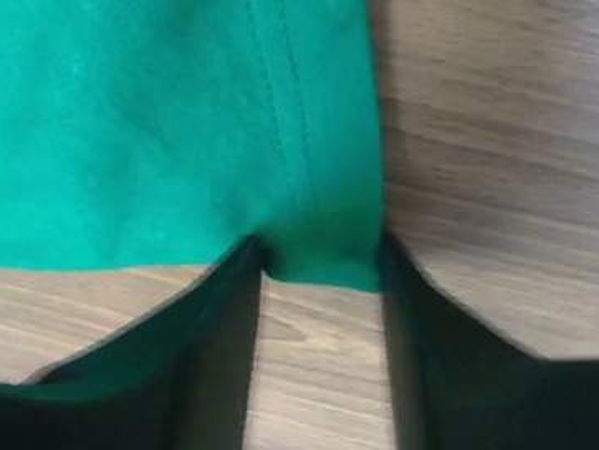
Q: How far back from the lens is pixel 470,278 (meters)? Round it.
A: 0.15 m
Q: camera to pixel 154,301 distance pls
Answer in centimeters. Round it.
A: 20 cm
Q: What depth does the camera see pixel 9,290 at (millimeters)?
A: 217 mm
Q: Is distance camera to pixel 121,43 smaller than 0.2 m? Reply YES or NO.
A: YES
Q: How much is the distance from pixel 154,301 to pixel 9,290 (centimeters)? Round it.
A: 5 cm
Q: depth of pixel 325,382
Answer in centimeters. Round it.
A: 21 cm
